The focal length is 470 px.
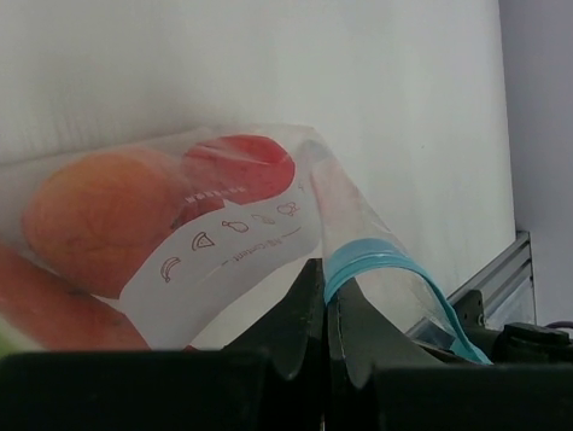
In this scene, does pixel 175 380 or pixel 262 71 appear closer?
pixel 175 380

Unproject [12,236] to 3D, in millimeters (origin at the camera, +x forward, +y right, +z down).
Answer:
(218, -122, 9)

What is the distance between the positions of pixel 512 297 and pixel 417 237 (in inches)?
11.34

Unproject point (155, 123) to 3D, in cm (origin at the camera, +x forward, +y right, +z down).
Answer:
(25.5, -6.9, -4.9)

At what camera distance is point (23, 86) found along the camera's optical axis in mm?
211

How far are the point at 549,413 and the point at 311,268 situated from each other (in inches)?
4.14

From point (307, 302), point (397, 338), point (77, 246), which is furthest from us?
point (77, 246)

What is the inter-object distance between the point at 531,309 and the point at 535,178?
21.1cm

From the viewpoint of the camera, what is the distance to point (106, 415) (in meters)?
0.033

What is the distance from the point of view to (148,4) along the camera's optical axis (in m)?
0.251

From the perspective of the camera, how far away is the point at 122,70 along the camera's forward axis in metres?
0.242

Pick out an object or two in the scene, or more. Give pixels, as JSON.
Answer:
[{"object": "fake food", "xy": [101, 216]}, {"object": "zip-top bag", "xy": [234, 252]}]

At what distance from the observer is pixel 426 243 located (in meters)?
0.471

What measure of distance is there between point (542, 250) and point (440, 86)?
0.362m

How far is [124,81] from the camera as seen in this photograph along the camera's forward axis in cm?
24.3

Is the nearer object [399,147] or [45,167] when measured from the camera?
[45,167]

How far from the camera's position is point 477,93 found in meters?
0.552

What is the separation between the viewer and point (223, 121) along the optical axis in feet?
0.943
